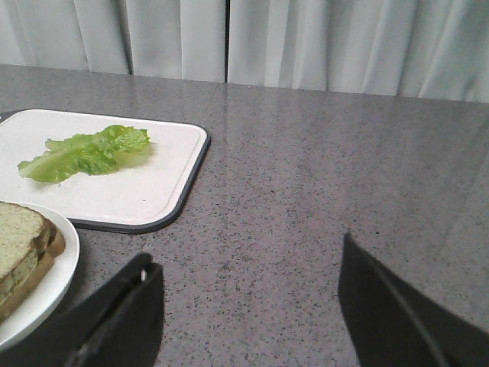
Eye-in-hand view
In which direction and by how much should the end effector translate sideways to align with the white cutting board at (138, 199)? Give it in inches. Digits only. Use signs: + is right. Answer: -4.8
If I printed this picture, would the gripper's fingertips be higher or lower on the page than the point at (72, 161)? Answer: lower
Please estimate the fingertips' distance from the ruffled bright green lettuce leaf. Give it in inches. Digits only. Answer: 16.1
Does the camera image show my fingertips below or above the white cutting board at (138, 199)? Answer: below
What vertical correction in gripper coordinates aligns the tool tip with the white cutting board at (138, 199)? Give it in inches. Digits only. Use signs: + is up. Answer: -4.1
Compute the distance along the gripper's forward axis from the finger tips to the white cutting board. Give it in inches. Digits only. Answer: 11.4
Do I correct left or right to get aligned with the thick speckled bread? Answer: left
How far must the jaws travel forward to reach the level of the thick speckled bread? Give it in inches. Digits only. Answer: 7.0
